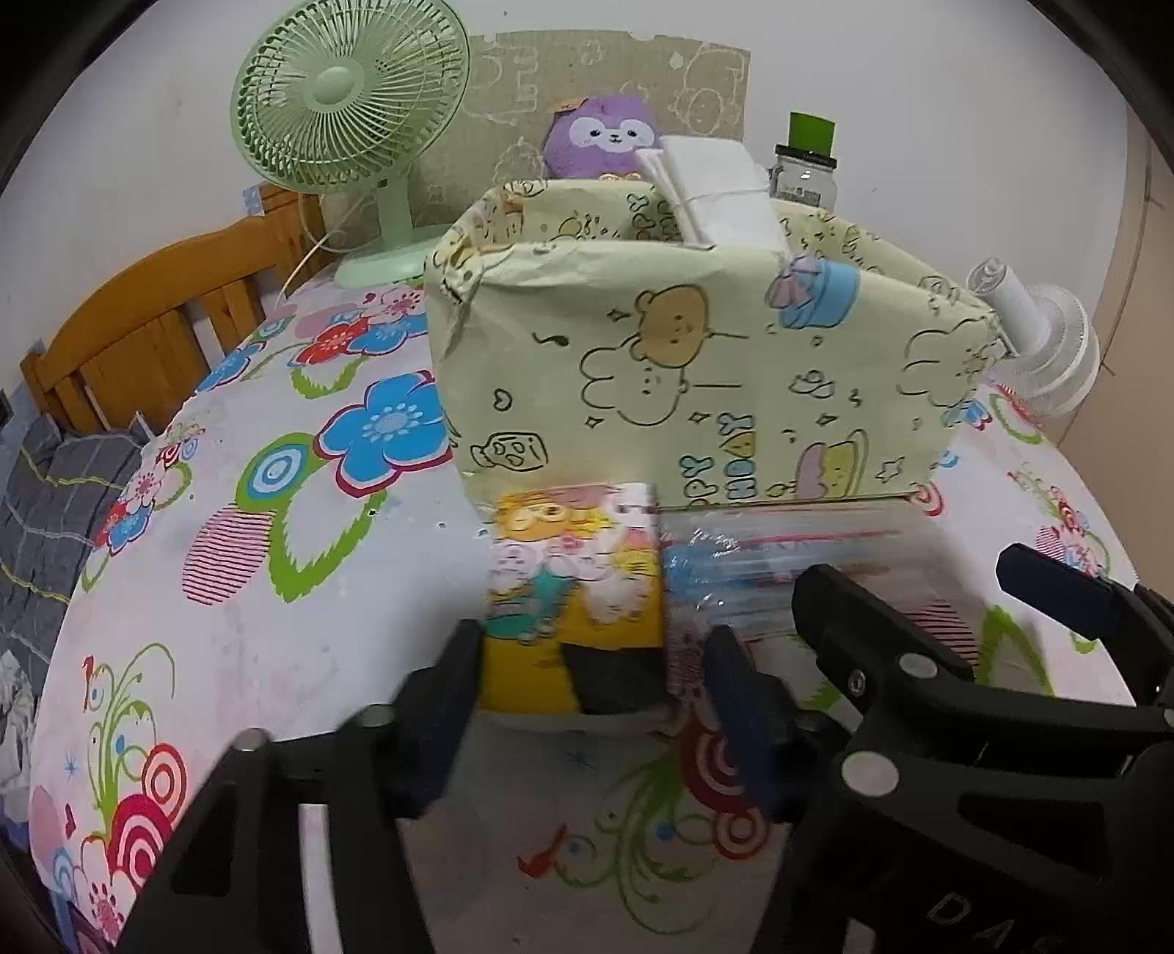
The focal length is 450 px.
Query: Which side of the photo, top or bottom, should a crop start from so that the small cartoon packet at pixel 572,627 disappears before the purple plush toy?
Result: bottom
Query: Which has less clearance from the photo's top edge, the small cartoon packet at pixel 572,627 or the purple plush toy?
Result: the purple plush toy
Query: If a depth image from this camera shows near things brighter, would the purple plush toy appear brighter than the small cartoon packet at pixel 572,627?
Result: no
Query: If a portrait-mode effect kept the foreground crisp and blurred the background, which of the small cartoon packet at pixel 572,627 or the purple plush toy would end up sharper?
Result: the small cartoon packet
